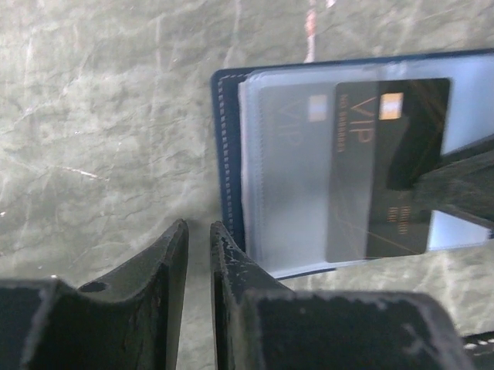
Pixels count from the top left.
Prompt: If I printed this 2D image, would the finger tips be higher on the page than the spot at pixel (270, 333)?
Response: Yes

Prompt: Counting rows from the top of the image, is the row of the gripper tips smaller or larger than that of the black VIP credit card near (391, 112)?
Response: Larger

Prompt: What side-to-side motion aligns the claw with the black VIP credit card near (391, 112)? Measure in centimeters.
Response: Right by 8.9 cm

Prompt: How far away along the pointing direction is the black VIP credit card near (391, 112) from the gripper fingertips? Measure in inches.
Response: Roughly 1.8 in

